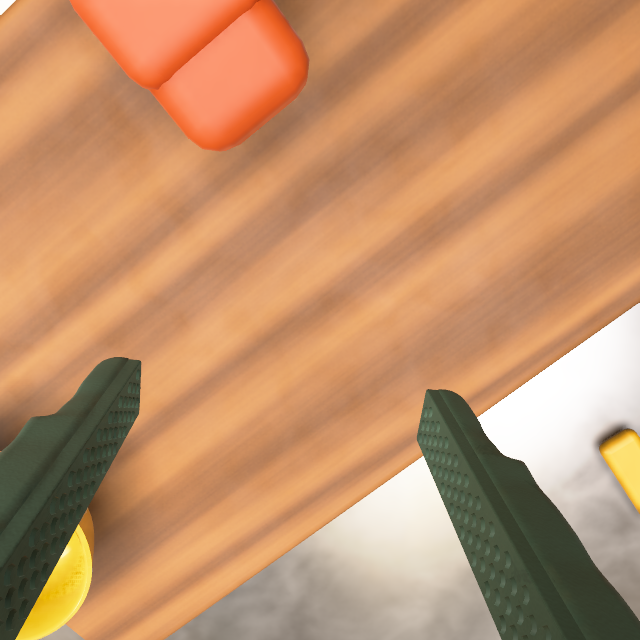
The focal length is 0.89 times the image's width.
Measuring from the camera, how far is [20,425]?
345 millimetres

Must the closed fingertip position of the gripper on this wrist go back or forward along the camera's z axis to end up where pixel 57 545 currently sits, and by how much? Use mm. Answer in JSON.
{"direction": "back", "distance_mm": 63}

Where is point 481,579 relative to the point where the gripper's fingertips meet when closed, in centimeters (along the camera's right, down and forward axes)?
(4.3, 2.8, -5.2)

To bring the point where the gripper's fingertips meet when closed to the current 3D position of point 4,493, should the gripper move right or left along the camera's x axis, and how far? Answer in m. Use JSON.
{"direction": "left", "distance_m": 0.042}

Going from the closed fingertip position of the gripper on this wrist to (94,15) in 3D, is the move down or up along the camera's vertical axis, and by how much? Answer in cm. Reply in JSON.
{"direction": "up", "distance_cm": 11.7}

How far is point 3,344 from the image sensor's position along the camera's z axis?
1.081 feet

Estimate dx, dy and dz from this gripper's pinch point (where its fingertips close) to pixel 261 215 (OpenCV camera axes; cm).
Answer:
(-2.2, -8.1, 14.9)

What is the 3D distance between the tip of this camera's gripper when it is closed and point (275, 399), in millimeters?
185

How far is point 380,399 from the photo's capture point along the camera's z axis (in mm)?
352

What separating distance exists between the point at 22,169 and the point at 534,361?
30.9 centimetres

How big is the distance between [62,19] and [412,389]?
0.273 metres

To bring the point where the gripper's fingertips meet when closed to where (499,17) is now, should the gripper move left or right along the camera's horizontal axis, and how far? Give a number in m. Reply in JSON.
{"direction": "right", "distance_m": 0.102}

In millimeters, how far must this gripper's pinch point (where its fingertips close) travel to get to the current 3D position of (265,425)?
193

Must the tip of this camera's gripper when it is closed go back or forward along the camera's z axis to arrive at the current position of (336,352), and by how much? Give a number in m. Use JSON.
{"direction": "forward", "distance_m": 0.175}

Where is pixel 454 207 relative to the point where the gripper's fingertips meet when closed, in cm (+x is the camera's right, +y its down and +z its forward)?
(8.5, -8.6, 15.3)

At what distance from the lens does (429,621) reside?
1.455 ft

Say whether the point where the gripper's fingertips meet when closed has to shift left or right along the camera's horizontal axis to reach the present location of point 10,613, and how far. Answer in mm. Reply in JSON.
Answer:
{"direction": "left", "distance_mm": 36}

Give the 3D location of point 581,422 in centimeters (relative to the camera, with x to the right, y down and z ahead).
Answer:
(18.1, 7.1, 39.8)

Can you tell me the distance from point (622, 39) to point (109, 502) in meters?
0.396

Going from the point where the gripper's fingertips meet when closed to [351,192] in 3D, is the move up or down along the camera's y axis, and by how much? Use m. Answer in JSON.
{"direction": "up", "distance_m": 0.093}
